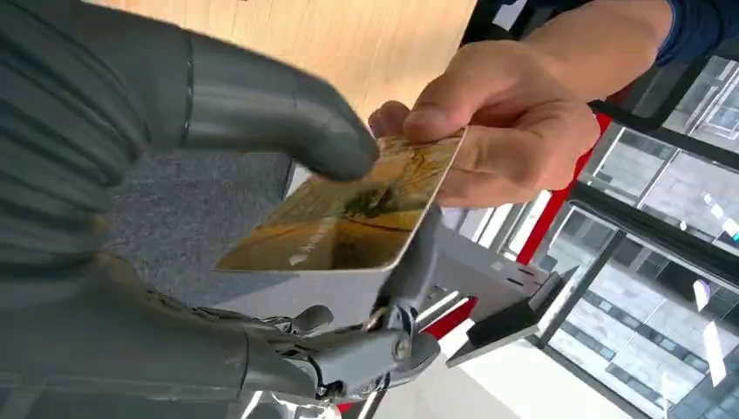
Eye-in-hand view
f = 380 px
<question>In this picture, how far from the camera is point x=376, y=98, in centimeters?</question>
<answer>Close to 42.4 cm.</answer>
